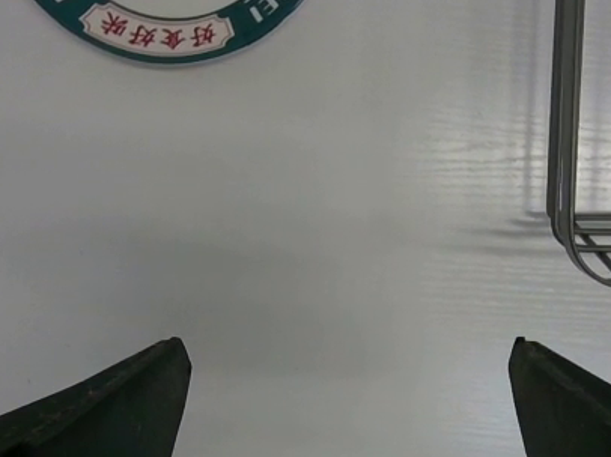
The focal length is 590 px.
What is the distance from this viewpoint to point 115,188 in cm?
34.4

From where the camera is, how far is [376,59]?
31.8 cm

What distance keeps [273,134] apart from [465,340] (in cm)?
15.9

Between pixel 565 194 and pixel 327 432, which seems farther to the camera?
pixel 327 432

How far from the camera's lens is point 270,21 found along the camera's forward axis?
313 millimetres

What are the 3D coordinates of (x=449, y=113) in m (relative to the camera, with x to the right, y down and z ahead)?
(0.077, -0.062, 0.316)

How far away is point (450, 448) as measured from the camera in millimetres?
338

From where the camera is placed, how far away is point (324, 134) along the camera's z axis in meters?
0.33

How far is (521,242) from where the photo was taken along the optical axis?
31.9 cm

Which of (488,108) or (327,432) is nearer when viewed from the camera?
(488,108)

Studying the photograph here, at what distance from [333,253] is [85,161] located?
0.478 feet

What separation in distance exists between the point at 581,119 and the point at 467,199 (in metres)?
0.07

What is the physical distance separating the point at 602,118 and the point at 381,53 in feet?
0.40

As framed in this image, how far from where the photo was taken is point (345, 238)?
33.1 cm

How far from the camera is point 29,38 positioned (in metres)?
0.34

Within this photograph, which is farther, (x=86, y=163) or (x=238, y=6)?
(x=86, y=163)

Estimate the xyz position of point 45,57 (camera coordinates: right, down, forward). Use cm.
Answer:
(-13.7, -9.0, 33.9)

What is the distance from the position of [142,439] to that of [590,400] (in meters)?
0.09

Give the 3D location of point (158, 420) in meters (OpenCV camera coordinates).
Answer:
(-0.032, 0.042, 0.131)

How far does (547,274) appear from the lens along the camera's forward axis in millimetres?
320

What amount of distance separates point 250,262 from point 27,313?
13.6cm
